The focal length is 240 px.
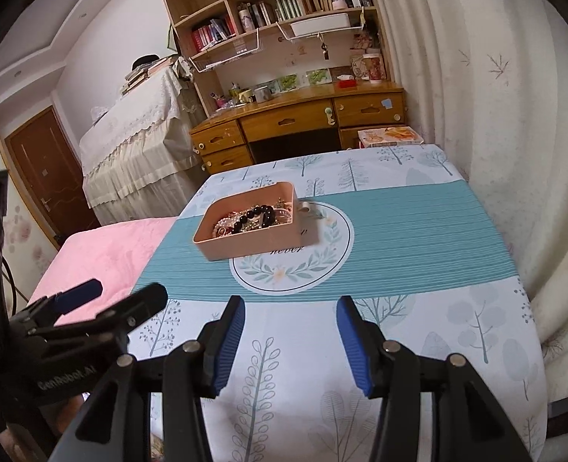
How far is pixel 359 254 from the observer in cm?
31.3

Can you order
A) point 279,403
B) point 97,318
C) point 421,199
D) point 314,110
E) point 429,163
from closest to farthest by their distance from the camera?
1. point 97,318
2. point 279,403
3. point 421,199
4. point 429,163
5. point 314,110

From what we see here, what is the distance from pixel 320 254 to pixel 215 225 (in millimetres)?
228

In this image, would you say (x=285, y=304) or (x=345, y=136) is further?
(x=345, y=136)

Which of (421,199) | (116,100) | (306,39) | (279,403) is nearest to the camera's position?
(279,403)

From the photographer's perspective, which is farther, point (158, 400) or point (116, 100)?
point (116, 100)

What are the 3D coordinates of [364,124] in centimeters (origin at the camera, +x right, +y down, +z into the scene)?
(38.1, -51.9, 100.1)

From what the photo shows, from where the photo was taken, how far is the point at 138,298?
0.113 m

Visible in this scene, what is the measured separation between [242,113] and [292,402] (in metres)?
1.238

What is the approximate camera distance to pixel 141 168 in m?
1.371

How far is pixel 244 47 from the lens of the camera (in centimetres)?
123.4

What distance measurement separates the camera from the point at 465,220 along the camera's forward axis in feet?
0.948

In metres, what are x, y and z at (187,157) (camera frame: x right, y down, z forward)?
(-0.624, -0.474, 1.368)

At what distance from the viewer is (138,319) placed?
105 mm

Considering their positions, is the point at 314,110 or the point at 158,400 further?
the point at 314,110

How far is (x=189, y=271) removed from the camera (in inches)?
15.51

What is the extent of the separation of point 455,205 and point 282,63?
151.4cm

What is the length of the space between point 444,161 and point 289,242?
395 millimetres

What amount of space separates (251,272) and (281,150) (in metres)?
1.220

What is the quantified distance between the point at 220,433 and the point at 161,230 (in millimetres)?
788

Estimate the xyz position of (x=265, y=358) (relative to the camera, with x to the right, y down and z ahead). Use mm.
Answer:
(-21, 145, 239)

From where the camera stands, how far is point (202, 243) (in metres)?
0.367

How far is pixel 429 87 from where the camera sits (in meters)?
0.657
